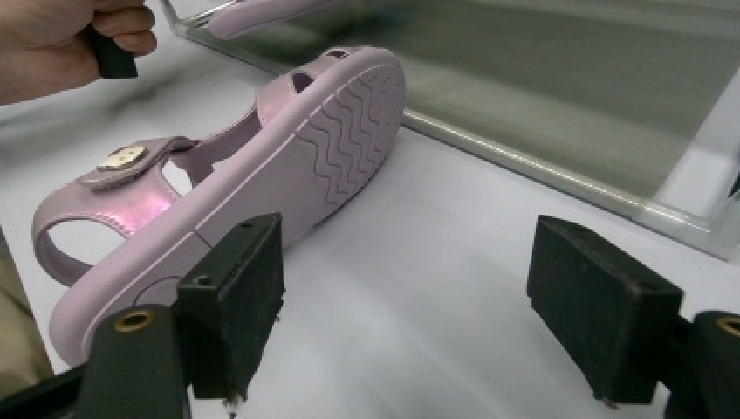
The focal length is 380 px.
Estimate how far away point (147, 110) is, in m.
0.30
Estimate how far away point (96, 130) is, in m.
0.29
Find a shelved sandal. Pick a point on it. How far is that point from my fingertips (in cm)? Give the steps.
Where the fingertips would meet: pixel (399, 231), depth ≈ 11.2 cm
Shelved sandal: pixel (301, 152), depth ≈ 14.0 cm
Ahead = object depth - fingertip depth = 14.0 - 11.2 = 2.8 cm
Right of the fingertips ≈ -3.4 cm
Down from the fingertips ≈ -2.7 cm
Total distance = √(ahead² + right² + down²) = √(2.8² + (-3.4)² + (-2.7)²) = 5.2 cm
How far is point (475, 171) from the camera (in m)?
0.20
